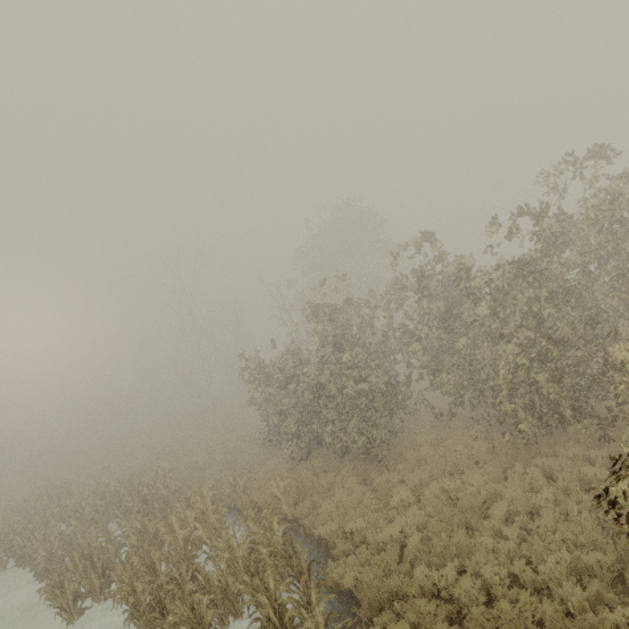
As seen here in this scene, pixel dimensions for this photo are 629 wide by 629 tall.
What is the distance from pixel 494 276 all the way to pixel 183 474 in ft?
58.6

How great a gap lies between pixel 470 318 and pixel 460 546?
6.34m

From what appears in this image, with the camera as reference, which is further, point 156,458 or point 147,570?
point 156,458

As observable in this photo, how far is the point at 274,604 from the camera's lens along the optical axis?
25.9 feet

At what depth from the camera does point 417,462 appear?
13.6 meters

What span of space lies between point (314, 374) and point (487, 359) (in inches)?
252

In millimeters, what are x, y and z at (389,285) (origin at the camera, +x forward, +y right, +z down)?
(16019, 2946, -1077)

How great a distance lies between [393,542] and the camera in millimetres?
9689

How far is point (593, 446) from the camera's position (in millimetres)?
10438

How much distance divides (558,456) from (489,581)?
4879 mm

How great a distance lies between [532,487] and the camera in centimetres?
1012

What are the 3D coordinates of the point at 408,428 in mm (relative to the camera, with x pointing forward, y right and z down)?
(16958, 3881, 4667)

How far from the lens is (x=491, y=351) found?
472 inches

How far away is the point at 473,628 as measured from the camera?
20.8ft

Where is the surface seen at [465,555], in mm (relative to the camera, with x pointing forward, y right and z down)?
(8407, 3102, 4930)

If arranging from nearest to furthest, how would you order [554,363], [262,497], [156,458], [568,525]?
[568,525]
[554,363]
[262,497]
[156,458]

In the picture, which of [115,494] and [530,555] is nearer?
[530,555]

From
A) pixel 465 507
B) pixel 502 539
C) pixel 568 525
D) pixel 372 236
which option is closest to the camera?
pixel 568 525

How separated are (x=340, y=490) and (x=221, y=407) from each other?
29223 millimetres

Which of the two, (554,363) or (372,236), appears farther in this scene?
(372,236)
